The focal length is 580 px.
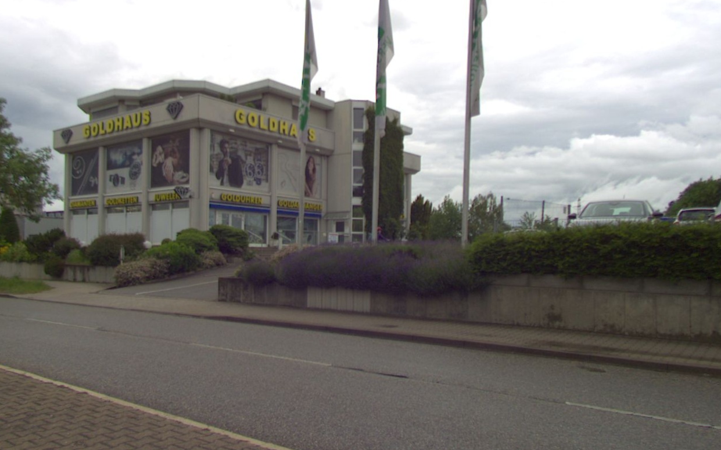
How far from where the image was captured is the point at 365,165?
43.7m

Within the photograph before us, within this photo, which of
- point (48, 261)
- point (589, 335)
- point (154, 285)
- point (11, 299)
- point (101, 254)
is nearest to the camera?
point (589, 335)

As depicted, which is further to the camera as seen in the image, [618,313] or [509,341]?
[618,313]

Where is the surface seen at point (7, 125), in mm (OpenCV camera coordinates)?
(-16174, -4477, 25050)

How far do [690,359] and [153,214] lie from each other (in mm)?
33498

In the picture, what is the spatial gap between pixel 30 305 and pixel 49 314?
4.33 metres

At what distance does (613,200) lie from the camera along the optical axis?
14406mm

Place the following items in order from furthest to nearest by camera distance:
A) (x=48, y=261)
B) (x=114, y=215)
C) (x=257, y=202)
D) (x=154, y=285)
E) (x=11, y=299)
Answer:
(x=114, y=215) → (x=257, y=202) → (x=48, y=261) → (x=154, y=285) → (x=11, y=299)

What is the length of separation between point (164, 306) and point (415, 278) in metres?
7.77

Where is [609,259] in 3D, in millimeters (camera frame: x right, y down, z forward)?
(4501, 617, 11183)

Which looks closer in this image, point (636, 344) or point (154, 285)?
point (636, 344)

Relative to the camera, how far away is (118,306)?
1685cm

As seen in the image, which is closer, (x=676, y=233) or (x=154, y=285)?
(x=676, y=233)

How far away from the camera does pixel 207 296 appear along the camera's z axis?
736 inches

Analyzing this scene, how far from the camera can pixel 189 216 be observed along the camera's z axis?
112ft

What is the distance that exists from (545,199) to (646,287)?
5.47m

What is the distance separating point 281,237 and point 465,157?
22.7 m

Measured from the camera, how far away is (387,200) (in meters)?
45.5

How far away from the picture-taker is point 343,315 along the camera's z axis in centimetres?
1391

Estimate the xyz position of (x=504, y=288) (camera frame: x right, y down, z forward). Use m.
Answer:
(2.90, 1.28, 12.20)

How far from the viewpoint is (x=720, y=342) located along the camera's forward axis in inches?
402

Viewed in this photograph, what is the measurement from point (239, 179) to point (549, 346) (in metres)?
29.9

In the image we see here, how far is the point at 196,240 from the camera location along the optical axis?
91.9ft
